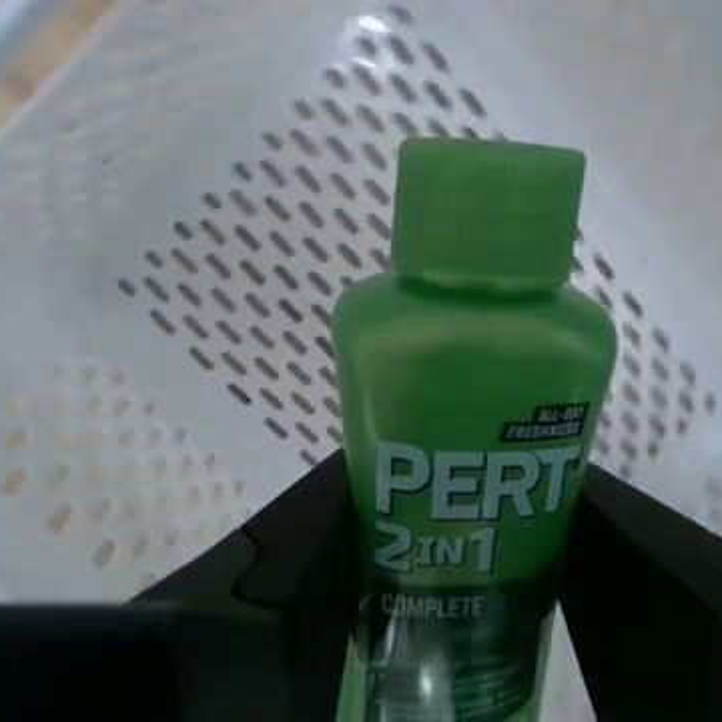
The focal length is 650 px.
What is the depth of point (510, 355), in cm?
7.4
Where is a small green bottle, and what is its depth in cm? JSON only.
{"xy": [466, 410], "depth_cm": 7.5}
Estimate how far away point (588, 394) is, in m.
0.079
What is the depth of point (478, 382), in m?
0.074
